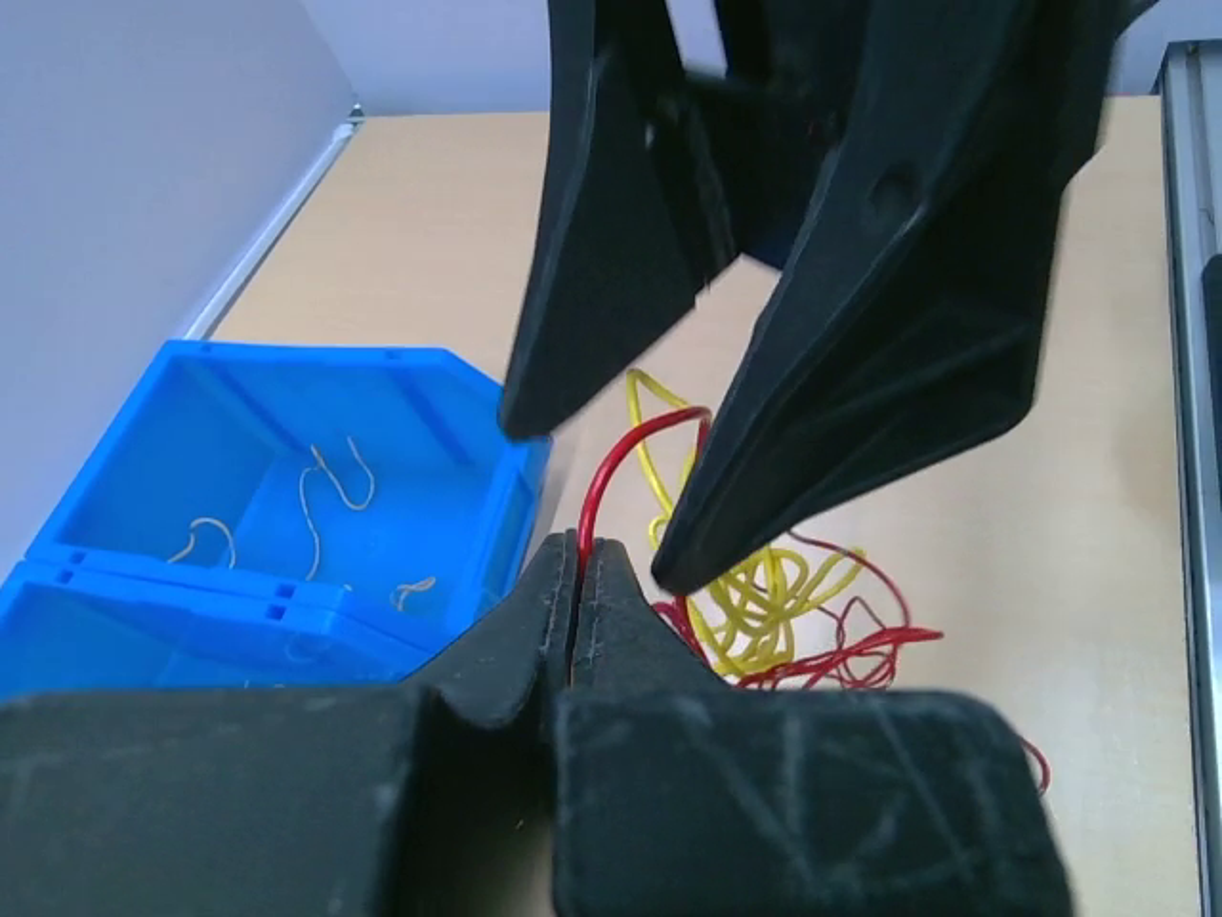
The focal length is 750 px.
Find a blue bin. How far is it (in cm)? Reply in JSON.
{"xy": [222, 425], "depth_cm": 49.1}
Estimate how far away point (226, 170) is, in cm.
66.7
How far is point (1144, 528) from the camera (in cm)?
37.7
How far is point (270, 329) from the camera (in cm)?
62.4
